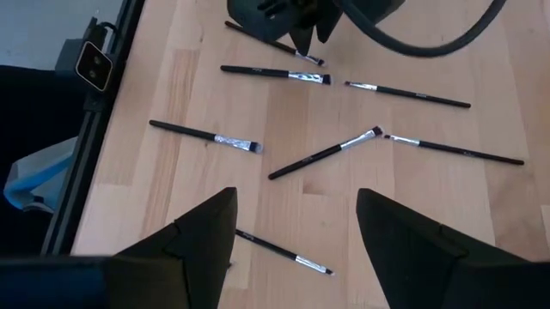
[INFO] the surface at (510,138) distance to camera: 11.7 in
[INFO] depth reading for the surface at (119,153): 12.5 in
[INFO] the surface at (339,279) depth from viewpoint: 10.4 in
